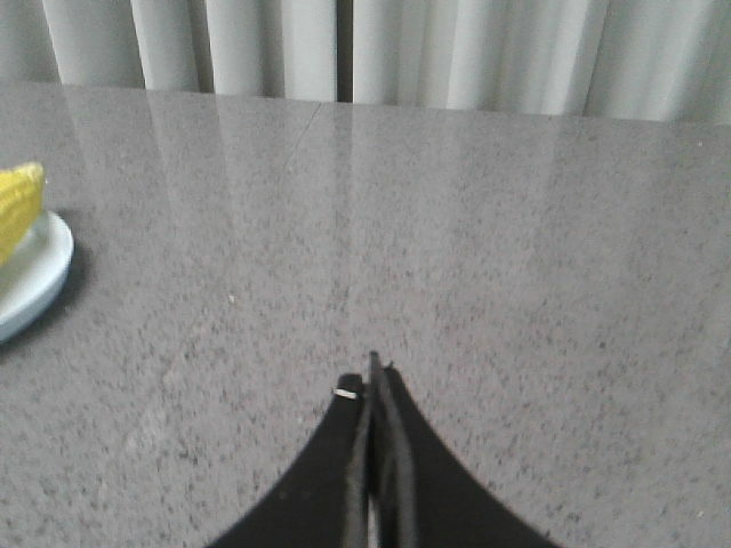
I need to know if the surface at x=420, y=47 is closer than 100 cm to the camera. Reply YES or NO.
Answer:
YES
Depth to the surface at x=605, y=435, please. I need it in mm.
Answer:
Seen from the camera, the surface at x=605, y=435 lies at a depth of 273 mm.
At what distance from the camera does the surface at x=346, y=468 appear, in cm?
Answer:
Relative to the camera, the surface at x=346, y=468 sits at a depth of 7.8 cm.
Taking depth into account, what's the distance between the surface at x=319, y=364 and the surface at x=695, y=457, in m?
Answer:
From the surface at x=319, y=364 to the surface at x=695, y=457 it is 0.186 m.
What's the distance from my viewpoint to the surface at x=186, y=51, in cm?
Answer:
In camera coordinates, the surface at x=186, y=51 has a depth of 69.8 cm.
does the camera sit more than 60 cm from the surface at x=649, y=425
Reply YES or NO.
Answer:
NO
